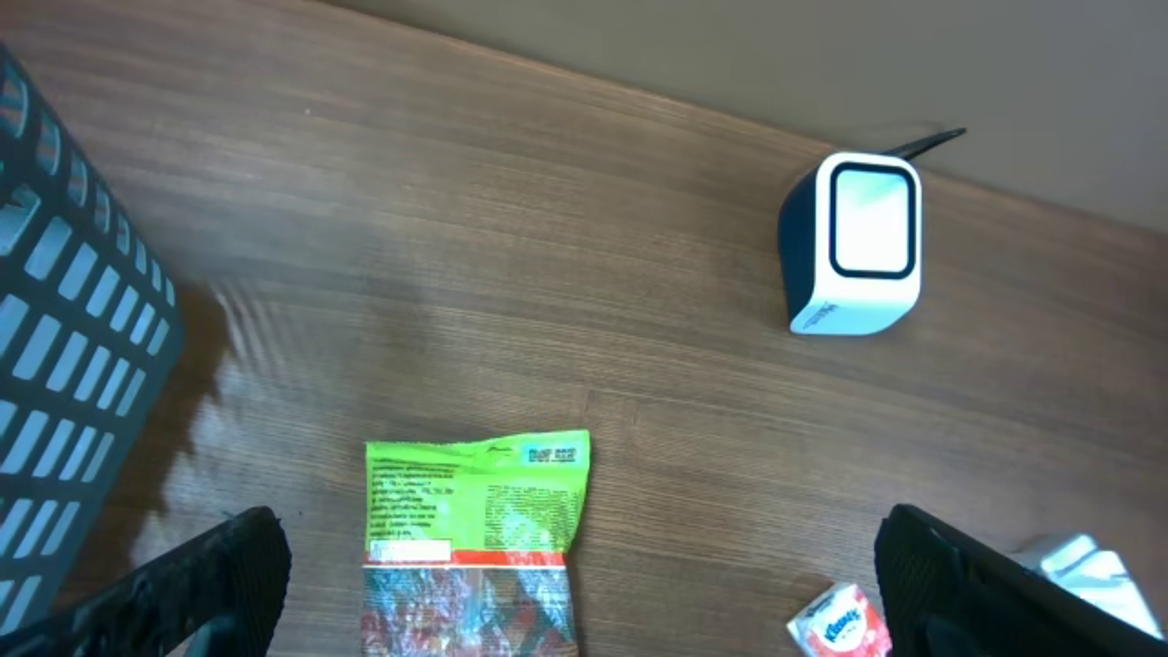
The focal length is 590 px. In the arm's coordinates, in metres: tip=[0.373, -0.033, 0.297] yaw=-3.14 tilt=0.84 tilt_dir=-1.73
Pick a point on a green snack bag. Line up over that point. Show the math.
Green snack bag: at (479, 531)
Going straight down, the gripper lands at: (491, 553)
Offset right in the picture ~ -0.008 m
Offset up in the picture ~ 0.012 m
Picture right, in the arm's axes = (cos(yaw), sin(yaw)) = (cos(-3.14), sin(-3.14)) = (-1.000, -0.002)
Picture up, in the arm's axes = (-sin(yaw), cos(yaw)) = (0.002, -1.000)
Move = offset right * picture right + offset up * picture up = -0.008 * (-1.000, -0.002) + 0.012 * (0.002, -1.000) = (0.008, -0.012) m
Target = tip + move = (0.373, -0.033) + (0.008, -0.012) = (0.381, -0.045) m
Length of the move = sqrt(0.008**2 + (-0.012)**2) = 0.014 m
Lined up to begin with (within 0.02 m)? 0.014 < 0.02, so yes
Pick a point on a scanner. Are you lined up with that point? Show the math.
Scanner: at (856, 241)
Going straight down, the gripper lands at: (491, 553)
Offset right in the picture ~ 0.246 m
Offset up in the picture ~ 0.215 m
Picture right, in the arm's axes = (cos(yaw), sin(yaw)) = (cos(-3.14), sin(-3.14)) = (-1.000, -0.002)
Picture up, in the arm's axes = (-sin(yaw), cos(yaw)) = (0.002, -1.000)
Move = offset right * picture right + offset up * picture up = 0.246 * (-1.000, -0.002) + 0.215 * (0.002, -1.000) = (-0.246, -0.215) m
Target = tip + move = (0.373, -0.033) + (-0.246, -0.215) = (0.127, -0.248) m
Length of the move = sqrt((-0.246)**2 + (-0.215)**2) = 0.327 m
Lined up (within 0.02 m)? 0.327 >= 0.02, so no
